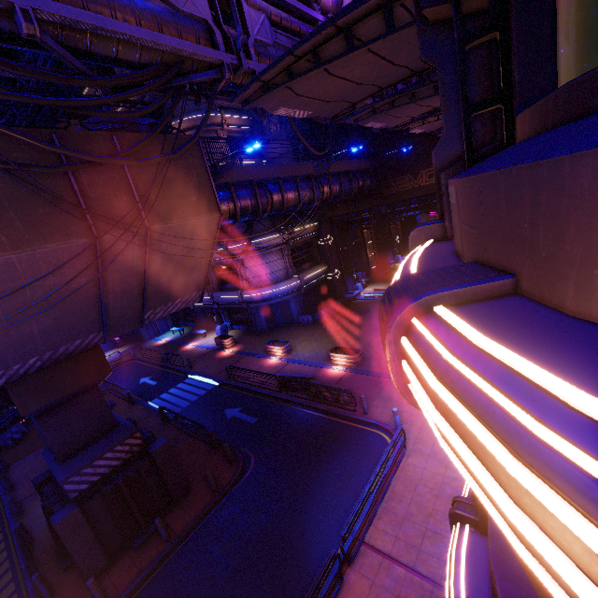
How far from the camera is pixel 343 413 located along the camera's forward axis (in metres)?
15.4

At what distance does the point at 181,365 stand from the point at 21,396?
17888 mm

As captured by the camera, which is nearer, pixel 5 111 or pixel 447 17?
pixel 447 17

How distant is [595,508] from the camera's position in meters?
0.68

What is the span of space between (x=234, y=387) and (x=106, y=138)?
55.2 ft

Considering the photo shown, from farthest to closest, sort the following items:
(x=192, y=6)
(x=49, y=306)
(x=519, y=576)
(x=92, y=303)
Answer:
1. (x=92, y=303)
2. (x=49, y=306)
3. (x=192, y=6)
4. (x=519, y=576)

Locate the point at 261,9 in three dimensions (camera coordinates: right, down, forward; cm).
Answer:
(-111, -846, 874)

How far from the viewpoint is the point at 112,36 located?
5.52 meters

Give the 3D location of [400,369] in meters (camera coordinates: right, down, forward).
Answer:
(0.62, 0.43, 1.84)

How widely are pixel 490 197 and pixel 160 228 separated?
9668 millimetres

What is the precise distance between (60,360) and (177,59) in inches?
388

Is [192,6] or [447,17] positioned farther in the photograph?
[192,6]

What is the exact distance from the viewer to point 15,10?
4.43 m

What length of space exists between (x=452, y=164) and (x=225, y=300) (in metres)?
28.5

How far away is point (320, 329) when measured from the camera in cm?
2705

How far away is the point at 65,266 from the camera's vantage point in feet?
26.2

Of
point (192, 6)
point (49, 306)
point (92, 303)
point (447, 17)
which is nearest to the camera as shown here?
point (447, 17)

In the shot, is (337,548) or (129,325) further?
(129,325)

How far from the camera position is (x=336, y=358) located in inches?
793

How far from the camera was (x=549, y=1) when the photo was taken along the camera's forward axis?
222cm

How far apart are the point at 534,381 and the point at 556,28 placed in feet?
9.46

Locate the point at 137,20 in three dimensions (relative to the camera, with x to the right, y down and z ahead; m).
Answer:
(-3.33, -5.77, 6.18)

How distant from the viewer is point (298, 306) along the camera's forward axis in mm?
29797
